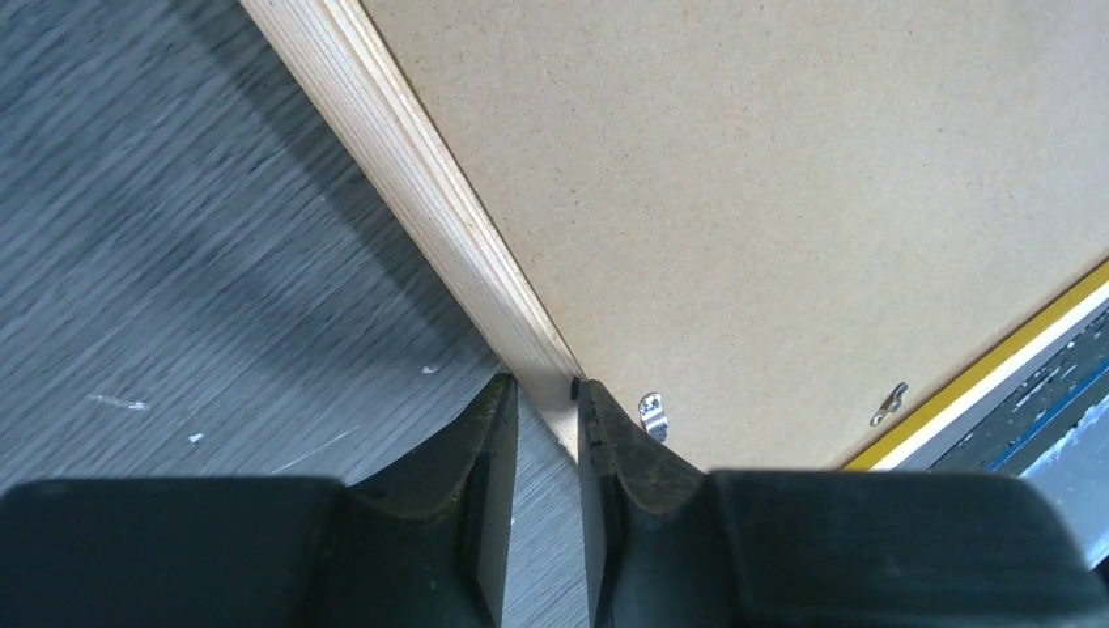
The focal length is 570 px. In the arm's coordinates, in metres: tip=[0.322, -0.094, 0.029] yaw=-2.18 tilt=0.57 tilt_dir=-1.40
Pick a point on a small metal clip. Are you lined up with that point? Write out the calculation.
Small metal clip: pixel (653, 415)
Going straight down, the gripper lands at: (534, 371)
Gap right in the image ≈ 0.045 m
Gap up in the image ≈ -0.033 m
Image right, in the arm's axes = (cos(yaw), sin(yaw)) = (cos(-2.18), sin(-2.18)) = (-0.572, -0.820)
Image up, in the arm's axes = (-sin(yaw), cos(yaw)) = (0.820, -0.572)
Move = gap right * image right + gap up * image up = 0.045 * (-0.572, -0.820) + (-0.033) * (0.820, -0.572) = (-0.053, -0.018) m
Target = tip + move = (0.322, -0.094) + (-0.053, -0.018) = (0.269, -0.112) m
Distance to move = sqrt((-0.053)^2 + (-0.018)^2) = 0.056 m
Lined up (within 0.02 m)? 0.056 >= 0.02, so no
